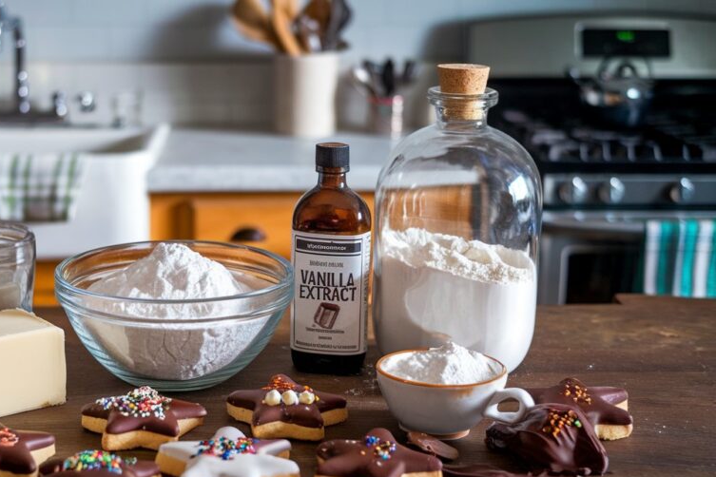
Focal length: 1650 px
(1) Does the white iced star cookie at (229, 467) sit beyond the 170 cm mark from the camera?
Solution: No
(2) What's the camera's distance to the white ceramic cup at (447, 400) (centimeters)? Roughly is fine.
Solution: I'd say 93 cm.
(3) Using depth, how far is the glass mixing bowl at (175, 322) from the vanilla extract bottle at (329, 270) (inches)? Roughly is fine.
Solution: I get 4 in.
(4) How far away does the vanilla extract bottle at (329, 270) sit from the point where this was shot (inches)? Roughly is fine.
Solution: Looks like 40 in.
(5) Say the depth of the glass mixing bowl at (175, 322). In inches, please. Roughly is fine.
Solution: Close to 39 in.
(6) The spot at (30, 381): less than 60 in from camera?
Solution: Yes
